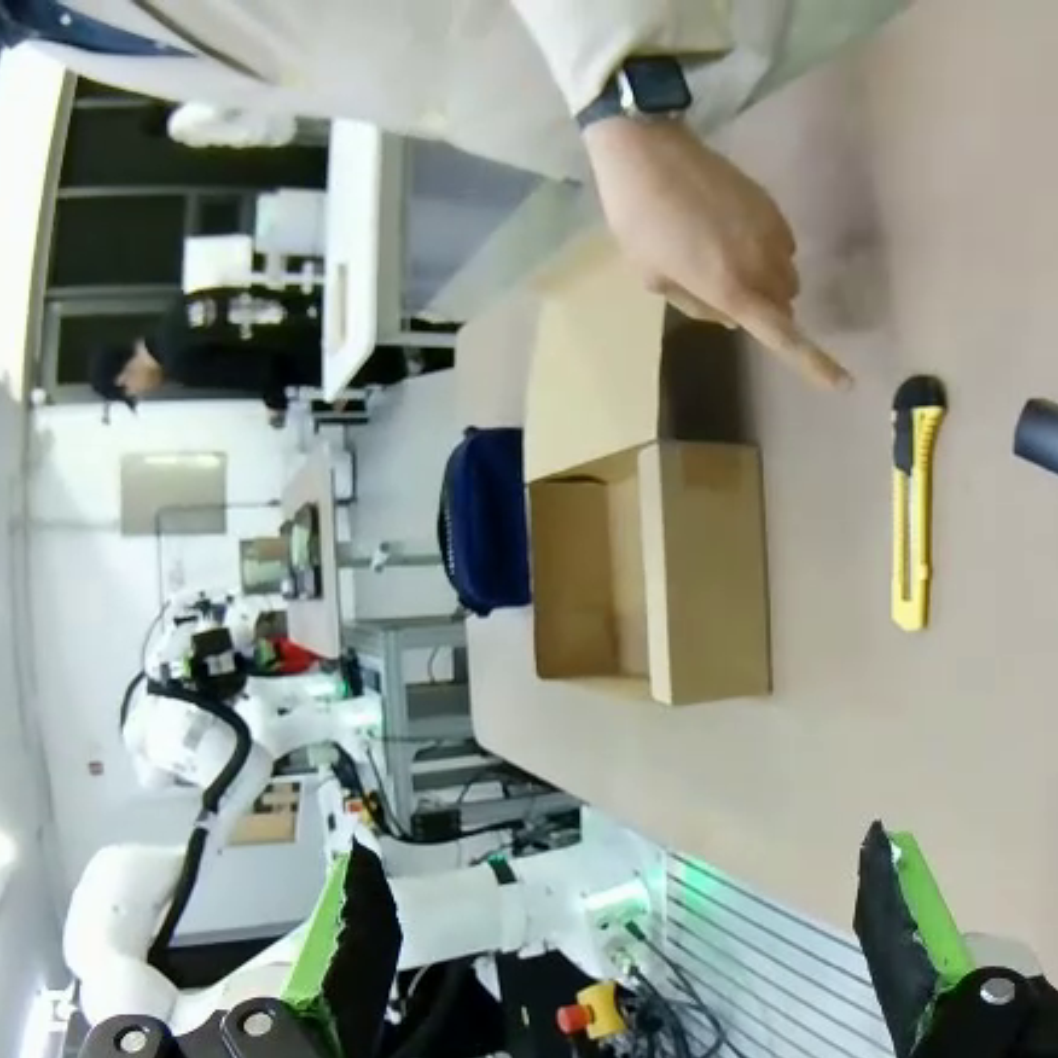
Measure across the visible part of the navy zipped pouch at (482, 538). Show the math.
Actual size ≈ 20.9 cm
Edge pixels: (477, 428), (487, 613)
Apparent size = √((487 − 477)² + (613 − 428)²) = 185 px
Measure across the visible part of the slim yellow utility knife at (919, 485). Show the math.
Actual size ≈ 14.7 cm
Edge pixels: (919, 375), (919, 629)
Apparent size = 629 − 375 = 254 px
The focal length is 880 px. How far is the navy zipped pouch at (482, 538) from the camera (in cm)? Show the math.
Distance = focal length × actual size ÷ apparent size = 880 × 20.9 ÷ 185 = 99.4 cm
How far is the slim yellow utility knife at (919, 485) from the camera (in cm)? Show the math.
Distance = focal length × actual size ÷ apparent size = 880 × 14.7 ÷ 254 = 50.9 cm
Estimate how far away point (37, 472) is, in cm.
504.8
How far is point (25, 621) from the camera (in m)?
4.912
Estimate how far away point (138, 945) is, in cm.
88.3
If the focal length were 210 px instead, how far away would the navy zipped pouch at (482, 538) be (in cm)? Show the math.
Distance = focal length × actual size ÷ apparent size = 210 × 20.9 ÷ 185 = 23.7 cm
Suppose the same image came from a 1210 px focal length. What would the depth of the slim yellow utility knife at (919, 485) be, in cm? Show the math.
Distance = focal length × actual size ÷ apparent size = 1210 × 14.7 ÷ 254 = 70.0 cm
